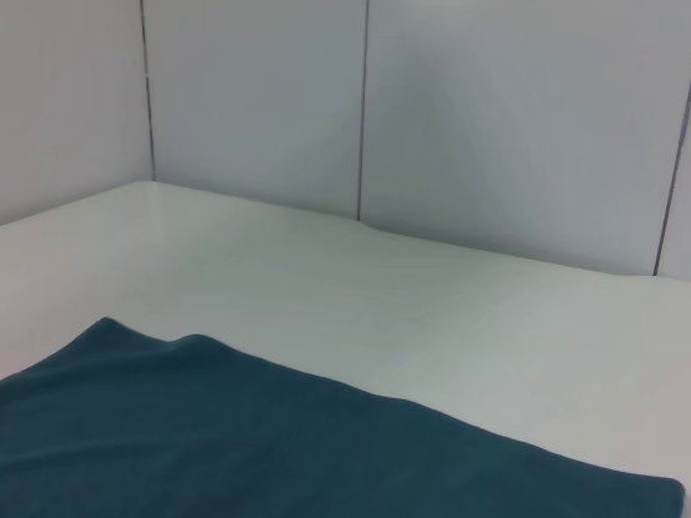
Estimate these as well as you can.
**Question:** which is nearer, pixel x=266, y=335 or pixel x=318, y=169
**Answer:** Pixel x=266, y=335

**Question:** Distance from pixel x=266, y=335 to pixel x=88, y=205?
**Answer:** 50.9 centimetres

**Question:** farther from camera: pixel x=270, y=373 than pixel x=309, y=466?
**Answer:** Yes

**Question:** Tell which is farther away: pixel x=88, y=205 or pixel x=381, y=25.
**Answer:** Pixel x=88, y=205

**Question:** What's the straight distance from pixel x=270, y=373 over to pixel x=133, y=102?
**Answer:** 66.6 centimetres

